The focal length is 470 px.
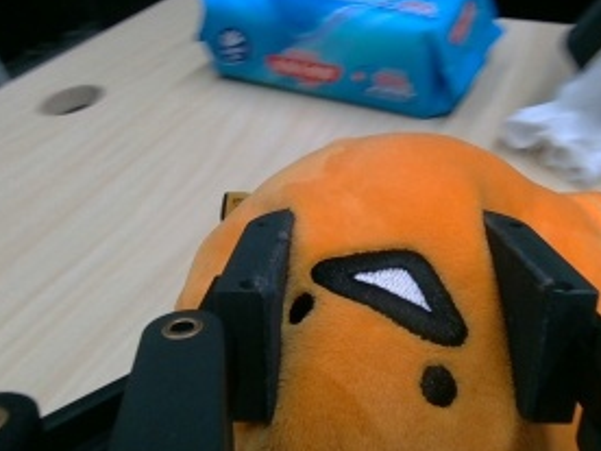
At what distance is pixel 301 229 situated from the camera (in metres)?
0.098

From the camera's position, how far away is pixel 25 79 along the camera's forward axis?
0.444 m

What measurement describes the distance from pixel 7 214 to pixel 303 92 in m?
0.210

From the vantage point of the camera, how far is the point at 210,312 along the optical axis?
74 millimetres

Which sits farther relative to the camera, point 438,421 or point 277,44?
point 277,44

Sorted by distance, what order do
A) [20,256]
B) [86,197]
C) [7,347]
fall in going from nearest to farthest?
[7,347] < [20,256] < [86,197]

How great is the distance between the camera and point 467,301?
0.087 m

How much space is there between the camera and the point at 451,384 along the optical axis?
81 millimetres

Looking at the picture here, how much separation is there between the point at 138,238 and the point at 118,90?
19.0cm

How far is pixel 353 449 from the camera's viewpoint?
0.076 meters

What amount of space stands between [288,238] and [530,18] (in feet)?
1.630

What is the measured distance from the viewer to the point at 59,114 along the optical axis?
0.386 metres

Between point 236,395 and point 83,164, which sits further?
point 83,164

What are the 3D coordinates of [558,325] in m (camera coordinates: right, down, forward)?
(0.040, 0.016, 0.071)

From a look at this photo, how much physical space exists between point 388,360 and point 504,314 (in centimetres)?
2.4

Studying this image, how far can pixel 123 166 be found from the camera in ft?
1.057

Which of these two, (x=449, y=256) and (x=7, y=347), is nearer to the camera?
(x=449, y=256)

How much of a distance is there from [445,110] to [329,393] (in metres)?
0.270

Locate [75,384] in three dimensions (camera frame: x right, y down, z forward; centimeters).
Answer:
(-9.4, 6.7, 20.9)

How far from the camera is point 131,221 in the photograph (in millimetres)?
281

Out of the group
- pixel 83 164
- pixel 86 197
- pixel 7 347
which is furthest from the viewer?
pixel 83 164

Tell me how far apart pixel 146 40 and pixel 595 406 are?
498 mm

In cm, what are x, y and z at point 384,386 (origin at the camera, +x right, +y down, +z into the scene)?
(1.4, 2.7, 8.0)
